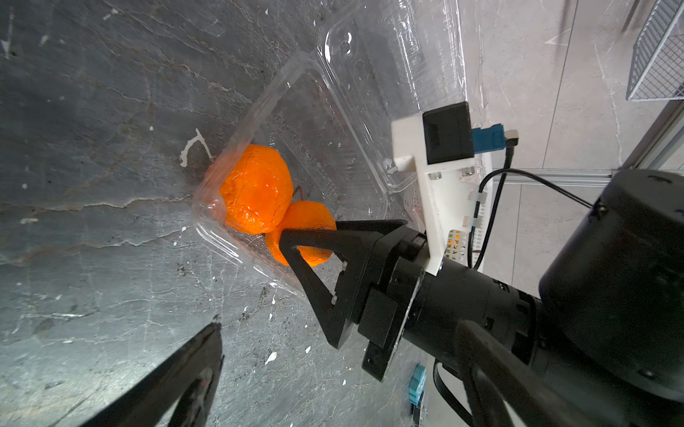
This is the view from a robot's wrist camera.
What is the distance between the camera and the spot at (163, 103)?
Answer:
About 14.3 cm
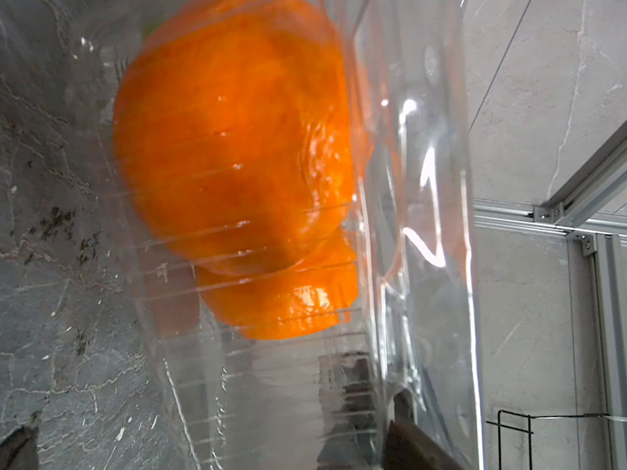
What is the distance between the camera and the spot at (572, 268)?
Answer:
About 77.2 cm
